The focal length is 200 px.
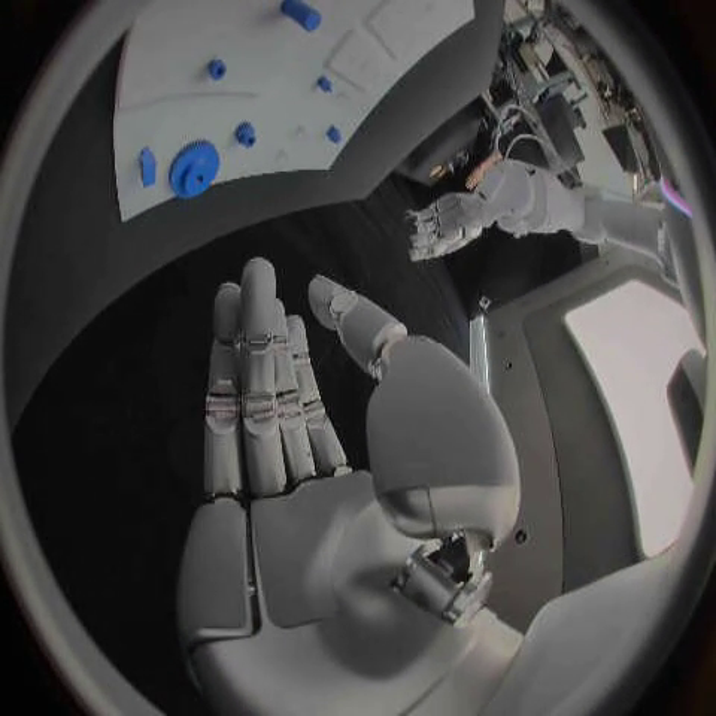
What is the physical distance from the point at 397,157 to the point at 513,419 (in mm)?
1776

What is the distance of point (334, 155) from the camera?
0.340 meters

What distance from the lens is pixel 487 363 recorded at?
2059 mm

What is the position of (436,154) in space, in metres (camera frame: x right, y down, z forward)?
(0.618, -1.200, 1.117)

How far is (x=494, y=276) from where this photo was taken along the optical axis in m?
2.493

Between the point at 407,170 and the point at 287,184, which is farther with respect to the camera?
the point at 407,170

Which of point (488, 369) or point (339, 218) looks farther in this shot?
point (488, 369)

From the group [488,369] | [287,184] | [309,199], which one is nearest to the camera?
[287,184]

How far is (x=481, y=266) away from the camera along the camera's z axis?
98.65 inches

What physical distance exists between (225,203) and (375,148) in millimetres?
402

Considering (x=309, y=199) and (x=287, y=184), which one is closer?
(x=287, y=184)

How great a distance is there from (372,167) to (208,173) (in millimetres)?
538

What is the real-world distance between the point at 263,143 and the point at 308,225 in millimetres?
720

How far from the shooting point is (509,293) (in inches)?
96.88

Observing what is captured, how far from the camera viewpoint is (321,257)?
2.837 ft

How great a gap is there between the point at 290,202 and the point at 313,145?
0.151 meters

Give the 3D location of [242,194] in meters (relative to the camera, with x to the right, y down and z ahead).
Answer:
(-0.180, -0.213, 0.258)

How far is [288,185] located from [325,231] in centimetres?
64.4

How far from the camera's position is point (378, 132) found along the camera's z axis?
13.94 inches

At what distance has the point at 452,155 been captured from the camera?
4.088 ft

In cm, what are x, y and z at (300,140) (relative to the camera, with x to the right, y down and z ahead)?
(-8.2, -27.3, 24.0)

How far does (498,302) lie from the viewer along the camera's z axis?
2594 mm

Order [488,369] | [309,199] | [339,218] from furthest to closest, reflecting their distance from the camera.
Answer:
[488,369], [339,218], [309,199]
